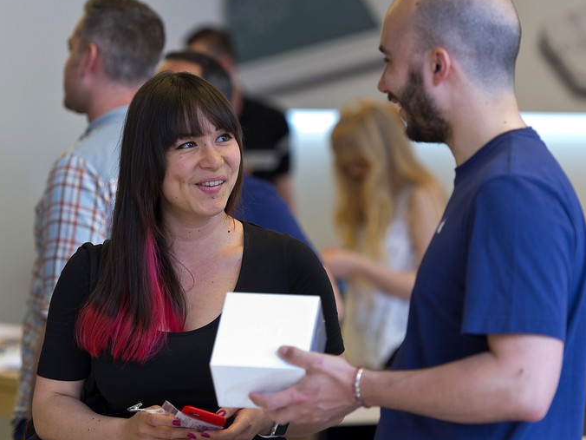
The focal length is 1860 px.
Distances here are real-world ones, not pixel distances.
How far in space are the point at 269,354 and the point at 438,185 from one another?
4.19 meters

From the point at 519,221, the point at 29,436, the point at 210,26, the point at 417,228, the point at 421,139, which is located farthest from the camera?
the point at 210,26

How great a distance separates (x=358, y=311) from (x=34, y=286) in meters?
2.51

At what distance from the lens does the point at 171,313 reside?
11.1ft

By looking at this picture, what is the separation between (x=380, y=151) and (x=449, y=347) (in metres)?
4.20

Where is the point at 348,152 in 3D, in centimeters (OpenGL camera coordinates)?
(22, 26, -719)

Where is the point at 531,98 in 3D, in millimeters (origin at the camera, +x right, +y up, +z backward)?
(1134, 576, -8814)

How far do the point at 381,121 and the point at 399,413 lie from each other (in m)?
4.19

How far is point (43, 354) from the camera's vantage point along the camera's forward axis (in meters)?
3.42

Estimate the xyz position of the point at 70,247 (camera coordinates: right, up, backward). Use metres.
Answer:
(-0.52, -0.06, -4.31)

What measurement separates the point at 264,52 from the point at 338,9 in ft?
2.42

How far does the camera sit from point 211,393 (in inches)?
131

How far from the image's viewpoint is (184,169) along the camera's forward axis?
134 inches

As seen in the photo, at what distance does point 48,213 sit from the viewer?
4401 millimetres

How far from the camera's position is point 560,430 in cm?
284

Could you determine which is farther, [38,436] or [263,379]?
[38,436]

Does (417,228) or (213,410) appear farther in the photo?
(417,228)

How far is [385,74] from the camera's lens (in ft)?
10.3

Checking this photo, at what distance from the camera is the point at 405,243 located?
665cm

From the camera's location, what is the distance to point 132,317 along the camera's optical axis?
3.35 metres

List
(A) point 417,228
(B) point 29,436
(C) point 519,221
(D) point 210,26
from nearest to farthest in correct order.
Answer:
(C) point 519,221 < (B) point 29,436 < (A) point 417,228 < (D) point 210,26

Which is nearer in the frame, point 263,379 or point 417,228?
point 263,379

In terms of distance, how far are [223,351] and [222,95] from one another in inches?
36.0
